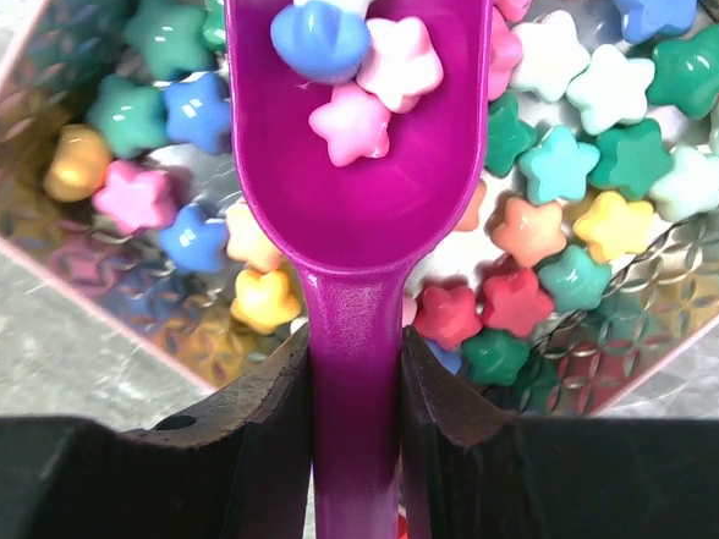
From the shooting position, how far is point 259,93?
11.3 cm

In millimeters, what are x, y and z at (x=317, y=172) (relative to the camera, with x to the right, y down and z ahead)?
(-10, -24, 121)

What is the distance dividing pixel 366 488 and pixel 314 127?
0.092 metres

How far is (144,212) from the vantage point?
5.82 inches

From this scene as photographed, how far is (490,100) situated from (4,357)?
0.669ft

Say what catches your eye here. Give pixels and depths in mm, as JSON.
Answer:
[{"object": "pink metal tin", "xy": [66, 260], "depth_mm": 133}, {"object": "purple plastic scoop", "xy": [356, 193], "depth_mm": 119}]

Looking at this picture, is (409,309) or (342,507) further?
(409,309)

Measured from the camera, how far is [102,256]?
0.477ft

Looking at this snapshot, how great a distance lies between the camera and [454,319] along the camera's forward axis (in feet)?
0.531

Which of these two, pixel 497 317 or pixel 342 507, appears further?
pixel 497 317

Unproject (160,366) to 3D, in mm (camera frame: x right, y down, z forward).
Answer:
(-79, 38, 191)

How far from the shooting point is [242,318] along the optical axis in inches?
6.44

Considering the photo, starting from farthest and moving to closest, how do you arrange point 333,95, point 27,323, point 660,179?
1. point 27,323
2. point 660,179
3. point 333,95

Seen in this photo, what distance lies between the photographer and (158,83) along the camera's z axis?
0.476ft

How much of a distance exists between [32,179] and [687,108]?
7.46 inches

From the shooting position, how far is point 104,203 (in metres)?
0.146

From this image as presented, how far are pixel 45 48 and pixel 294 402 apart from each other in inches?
3.95

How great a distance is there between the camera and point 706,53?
0.126 meters
